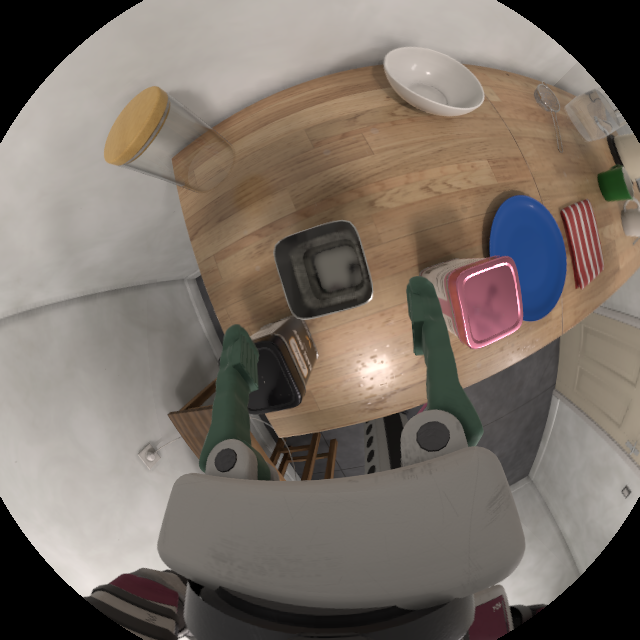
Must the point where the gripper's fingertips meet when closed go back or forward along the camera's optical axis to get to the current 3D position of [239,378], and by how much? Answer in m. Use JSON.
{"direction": "back", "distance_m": 0.030}

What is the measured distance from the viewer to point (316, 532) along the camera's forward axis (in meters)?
0.027

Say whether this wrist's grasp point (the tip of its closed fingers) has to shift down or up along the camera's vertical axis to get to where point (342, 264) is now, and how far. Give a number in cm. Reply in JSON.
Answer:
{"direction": "up", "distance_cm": 7.2}

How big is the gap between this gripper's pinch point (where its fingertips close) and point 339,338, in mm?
174

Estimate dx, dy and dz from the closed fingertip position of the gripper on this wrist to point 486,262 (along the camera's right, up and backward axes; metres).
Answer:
(0.142, 0.050, -0.014)

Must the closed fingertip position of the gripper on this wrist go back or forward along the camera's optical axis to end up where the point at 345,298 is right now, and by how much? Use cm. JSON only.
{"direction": "forward", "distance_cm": 11.1}

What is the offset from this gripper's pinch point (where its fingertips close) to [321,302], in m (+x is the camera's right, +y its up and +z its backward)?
(-0.002, 0.021, -0.134)

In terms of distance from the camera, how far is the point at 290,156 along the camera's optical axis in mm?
253

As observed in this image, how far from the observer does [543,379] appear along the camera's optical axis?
1060 mm

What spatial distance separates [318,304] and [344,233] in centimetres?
8.7

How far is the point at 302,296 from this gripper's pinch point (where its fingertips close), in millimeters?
107

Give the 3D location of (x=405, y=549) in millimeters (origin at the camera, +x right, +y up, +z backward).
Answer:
(14, -39, -20)

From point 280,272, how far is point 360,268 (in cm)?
12.9

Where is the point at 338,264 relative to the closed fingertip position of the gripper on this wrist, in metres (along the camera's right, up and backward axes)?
(0.020, 0.072, -0.144)

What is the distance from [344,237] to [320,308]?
10.0cm

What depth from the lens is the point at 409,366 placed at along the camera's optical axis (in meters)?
0.301

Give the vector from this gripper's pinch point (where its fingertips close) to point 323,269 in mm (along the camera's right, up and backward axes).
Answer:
(1, 66, -148)

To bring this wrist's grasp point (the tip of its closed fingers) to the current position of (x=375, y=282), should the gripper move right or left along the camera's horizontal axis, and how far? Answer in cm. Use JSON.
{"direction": "right", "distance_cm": 6.9}

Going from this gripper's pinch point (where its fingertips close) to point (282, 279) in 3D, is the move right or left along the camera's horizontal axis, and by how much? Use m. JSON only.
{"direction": "left", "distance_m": 0.036}

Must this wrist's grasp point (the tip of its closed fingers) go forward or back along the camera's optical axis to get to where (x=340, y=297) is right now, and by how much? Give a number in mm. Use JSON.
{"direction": "forward", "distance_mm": 134}
